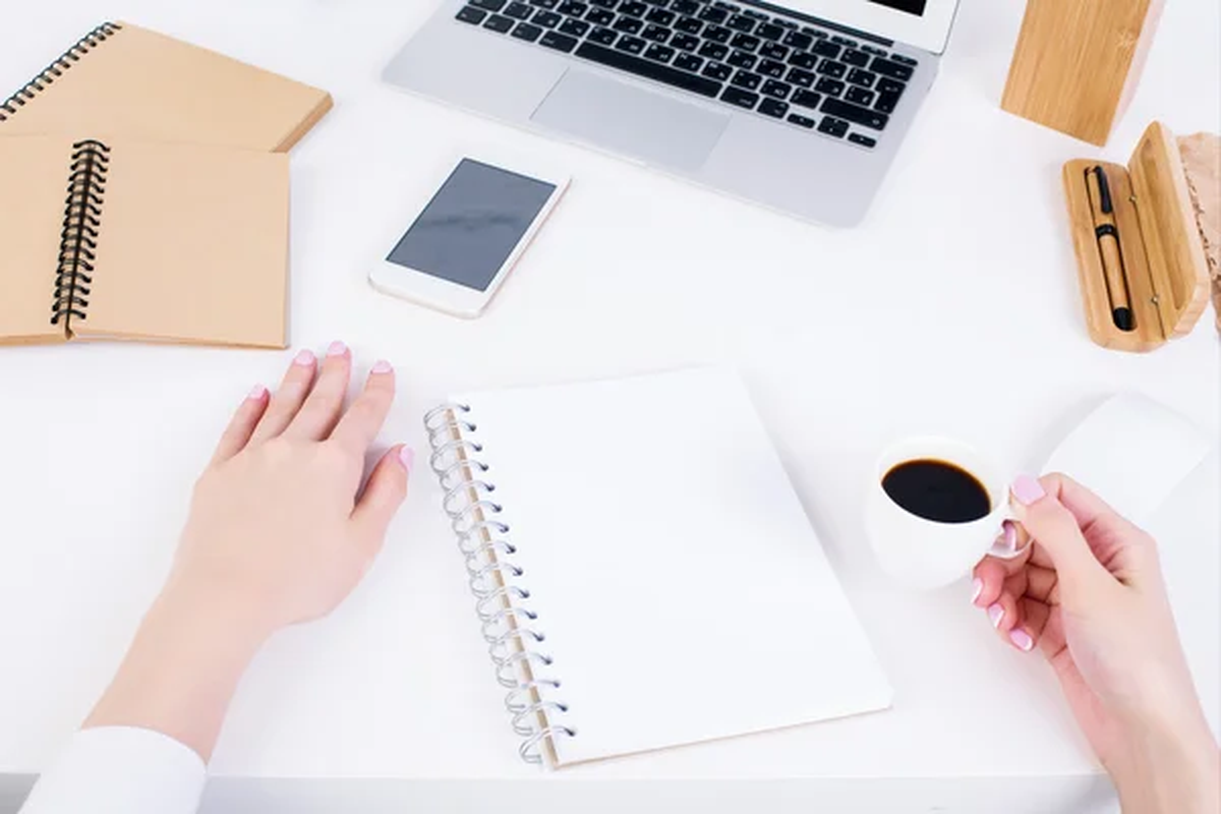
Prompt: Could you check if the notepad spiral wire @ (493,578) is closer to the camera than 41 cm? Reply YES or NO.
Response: NO.

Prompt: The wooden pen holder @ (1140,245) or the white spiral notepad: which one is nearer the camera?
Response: white spiral notepad

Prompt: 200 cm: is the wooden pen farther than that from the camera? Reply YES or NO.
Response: NO.

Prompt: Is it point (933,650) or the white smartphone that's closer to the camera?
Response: point (933,650)

